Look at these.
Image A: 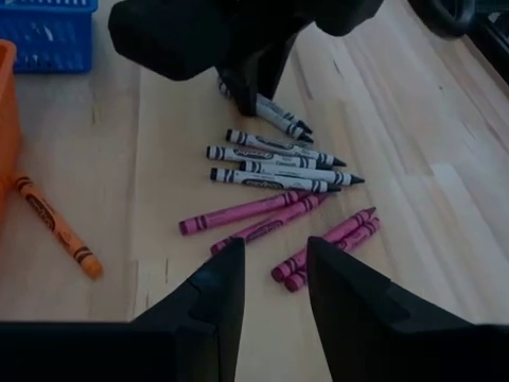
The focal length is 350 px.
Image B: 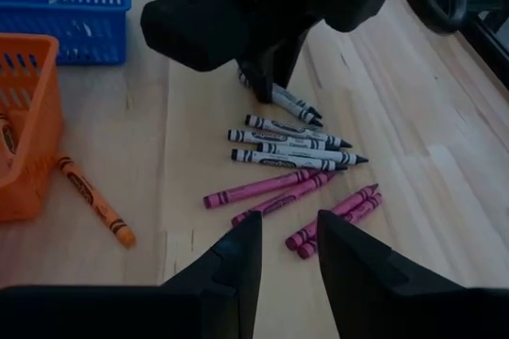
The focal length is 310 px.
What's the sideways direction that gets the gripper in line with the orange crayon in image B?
Left.
